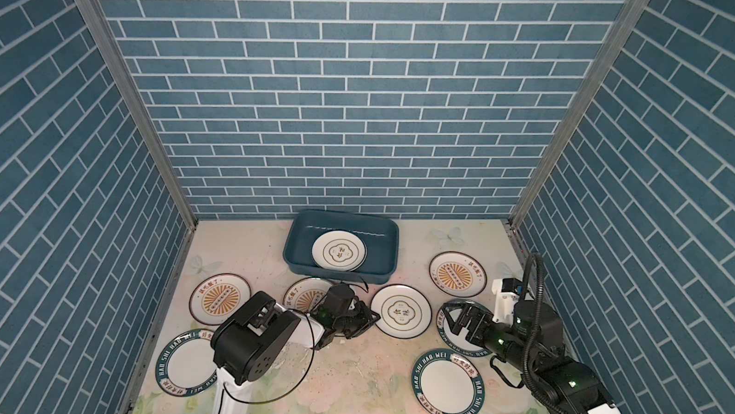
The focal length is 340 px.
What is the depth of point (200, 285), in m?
1.050
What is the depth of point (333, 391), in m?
0.860
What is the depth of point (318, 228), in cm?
122.2
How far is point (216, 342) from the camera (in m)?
0.549
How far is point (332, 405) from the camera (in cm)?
83.4
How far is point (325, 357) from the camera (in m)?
0.915
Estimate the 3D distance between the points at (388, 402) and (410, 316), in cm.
25.1
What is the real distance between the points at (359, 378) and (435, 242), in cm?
55.0
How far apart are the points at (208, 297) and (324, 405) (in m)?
0.480
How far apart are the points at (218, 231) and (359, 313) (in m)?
0.651
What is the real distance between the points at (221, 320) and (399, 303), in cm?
52.3
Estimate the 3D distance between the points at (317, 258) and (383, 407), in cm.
48.7
